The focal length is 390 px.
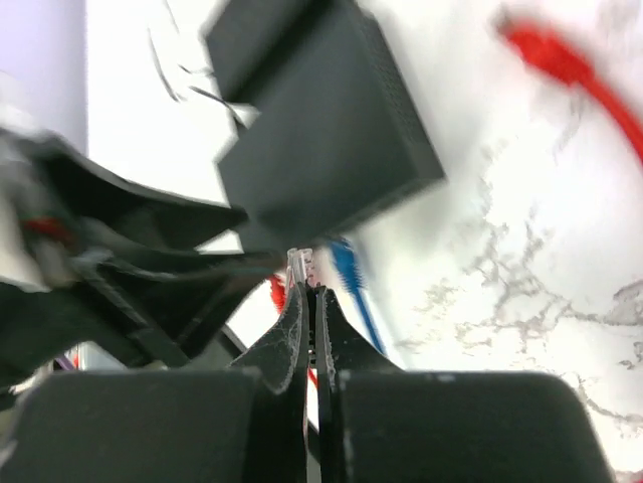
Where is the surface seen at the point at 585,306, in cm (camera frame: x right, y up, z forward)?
(10.6, -2.6, 15.6)

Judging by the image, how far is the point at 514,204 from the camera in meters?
0.171

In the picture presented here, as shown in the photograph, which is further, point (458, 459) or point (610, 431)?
point (610, 431)

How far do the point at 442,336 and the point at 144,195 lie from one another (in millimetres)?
178

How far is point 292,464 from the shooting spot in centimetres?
6.3

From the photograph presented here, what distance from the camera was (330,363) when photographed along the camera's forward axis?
0.261ft

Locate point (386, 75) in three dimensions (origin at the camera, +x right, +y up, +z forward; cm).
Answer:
(3.2, 8.1, 19.0)

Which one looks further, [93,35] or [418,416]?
[93,35]

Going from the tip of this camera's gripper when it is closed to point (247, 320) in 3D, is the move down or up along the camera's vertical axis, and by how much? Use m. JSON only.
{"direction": "down", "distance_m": 0.048}

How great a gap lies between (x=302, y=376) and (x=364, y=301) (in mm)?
159

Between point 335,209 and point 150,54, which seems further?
point 150,54

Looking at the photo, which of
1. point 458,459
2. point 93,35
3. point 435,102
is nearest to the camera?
point 458,459

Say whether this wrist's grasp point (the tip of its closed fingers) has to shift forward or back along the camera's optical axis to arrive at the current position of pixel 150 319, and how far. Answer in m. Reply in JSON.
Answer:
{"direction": "forward", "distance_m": 0.028}

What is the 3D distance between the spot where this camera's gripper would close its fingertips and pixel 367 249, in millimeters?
93

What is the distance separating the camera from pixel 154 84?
430mm

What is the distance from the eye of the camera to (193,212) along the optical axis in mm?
240

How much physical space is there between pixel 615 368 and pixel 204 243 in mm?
225

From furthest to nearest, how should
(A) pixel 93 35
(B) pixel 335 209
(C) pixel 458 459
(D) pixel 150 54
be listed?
(A) pixel 93 35
(D) pixel 150 54
(B) pixel 335 209
(C) pixel 458 459

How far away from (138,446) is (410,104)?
0.197 metres

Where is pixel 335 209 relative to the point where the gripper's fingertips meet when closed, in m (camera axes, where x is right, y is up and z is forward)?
(0.010, 0.038, 0.066)

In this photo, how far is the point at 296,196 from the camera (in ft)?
0.780

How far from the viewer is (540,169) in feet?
0.531

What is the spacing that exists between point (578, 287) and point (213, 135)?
11.83 inches

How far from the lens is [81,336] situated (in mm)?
173

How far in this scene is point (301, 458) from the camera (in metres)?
0.065

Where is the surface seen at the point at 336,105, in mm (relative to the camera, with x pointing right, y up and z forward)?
(9, 72, 206)

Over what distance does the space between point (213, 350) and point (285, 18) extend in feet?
1.010
